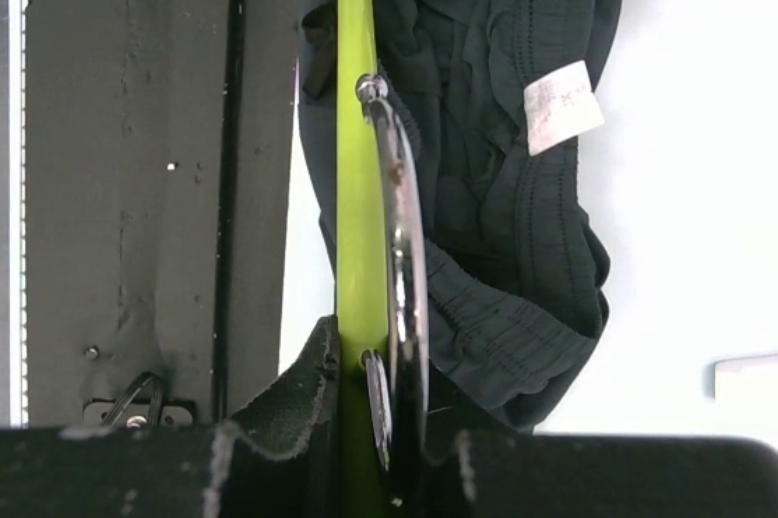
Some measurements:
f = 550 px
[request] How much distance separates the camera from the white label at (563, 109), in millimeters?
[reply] In this image, the depth of the white label at (563, 109) is roughly 288 mm.
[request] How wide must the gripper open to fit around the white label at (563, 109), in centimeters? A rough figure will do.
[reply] A grasp on the white label at (563, 109) requires a jaw opening of about 4 cm.
